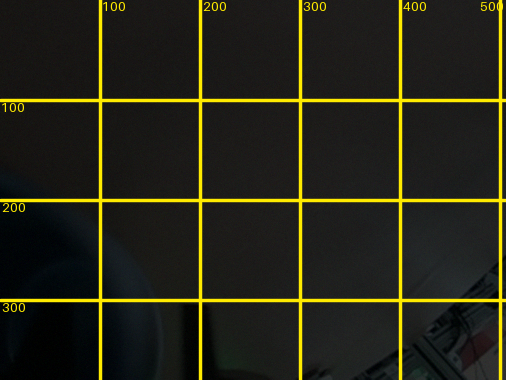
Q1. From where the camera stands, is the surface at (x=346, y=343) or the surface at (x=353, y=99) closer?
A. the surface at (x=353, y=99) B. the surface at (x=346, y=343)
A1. A

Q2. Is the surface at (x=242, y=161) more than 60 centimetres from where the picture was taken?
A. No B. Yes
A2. A

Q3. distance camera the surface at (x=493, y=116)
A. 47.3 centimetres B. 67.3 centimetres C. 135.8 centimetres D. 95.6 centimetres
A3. A

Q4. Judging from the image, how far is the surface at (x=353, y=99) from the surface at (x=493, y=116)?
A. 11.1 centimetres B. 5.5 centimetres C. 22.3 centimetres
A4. C

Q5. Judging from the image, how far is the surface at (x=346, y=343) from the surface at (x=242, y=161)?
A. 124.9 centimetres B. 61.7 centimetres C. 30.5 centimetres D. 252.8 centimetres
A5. B

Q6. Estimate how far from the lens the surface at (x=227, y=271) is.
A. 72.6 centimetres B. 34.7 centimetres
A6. B

